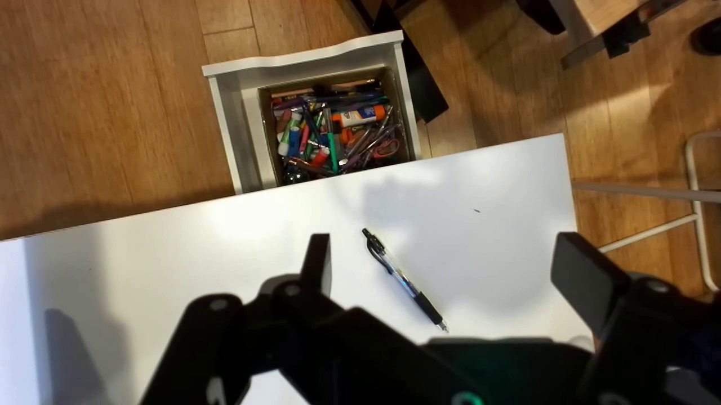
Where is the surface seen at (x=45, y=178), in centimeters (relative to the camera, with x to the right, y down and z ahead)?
(-82.4, -7.0, 107.0)

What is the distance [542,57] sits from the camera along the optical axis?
1175 millimetres

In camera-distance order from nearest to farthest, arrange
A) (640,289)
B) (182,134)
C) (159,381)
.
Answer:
1. (159,381)
2. (640,289)
3. (182,134)

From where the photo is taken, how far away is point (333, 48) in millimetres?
679

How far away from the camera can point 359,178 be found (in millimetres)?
424

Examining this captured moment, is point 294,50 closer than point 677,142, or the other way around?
point 294,50

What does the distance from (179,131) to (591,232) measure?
1204 millimetres

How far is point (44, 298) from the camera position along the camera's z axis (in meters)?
0.404

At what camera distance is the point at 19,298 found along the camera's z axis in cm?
40.2

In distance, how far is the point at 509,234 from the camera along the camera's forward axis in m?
0.442

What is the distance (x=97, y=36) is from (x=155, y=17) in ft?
0.497

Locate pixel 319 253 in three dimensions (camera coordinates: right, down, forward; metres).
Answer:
(-0.015, 0.016, 0.140)

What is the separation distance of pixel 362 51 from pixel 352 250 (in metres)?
0.391

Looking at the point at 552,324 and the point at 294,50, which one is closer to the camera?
the point at 552,324

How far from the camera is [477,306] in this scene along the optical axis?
1.456 ft

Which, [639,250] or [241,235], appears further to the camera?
[639,250]

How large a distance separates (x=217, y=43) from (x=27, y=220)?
677 millimetres

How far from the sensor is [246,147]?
700 millimetres

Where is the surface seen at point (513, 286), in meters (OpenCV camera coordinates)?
(0.162, 0.087, 0.445)

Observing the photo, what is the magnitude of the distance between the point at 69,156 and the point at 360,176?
0.999m

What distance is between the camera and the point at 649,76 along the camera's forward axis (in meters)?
1.205

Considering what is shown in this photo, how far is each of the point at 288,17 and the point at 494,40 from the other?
569 millimetres

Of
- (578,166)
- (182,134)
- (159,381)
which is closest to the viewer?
(159,381)
